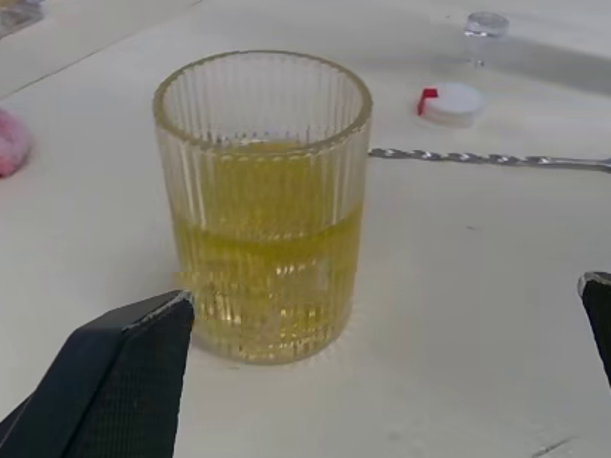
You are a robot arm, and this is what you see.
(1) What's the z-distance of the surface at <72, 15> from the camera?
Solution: 47.3 cm
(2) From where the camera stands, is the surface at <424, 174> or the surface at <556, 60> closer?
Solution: the surface at <424, 174>
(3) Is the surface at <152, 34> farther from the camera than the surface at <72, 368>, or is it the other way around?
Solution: the surface at <152, 34>
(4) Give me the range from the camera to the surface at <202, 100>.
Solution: 20.8 cm
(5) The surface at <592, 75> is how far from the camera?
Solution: 41.6 cm
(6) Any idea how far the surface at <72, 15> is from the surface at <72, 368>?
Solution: 47.0 cm
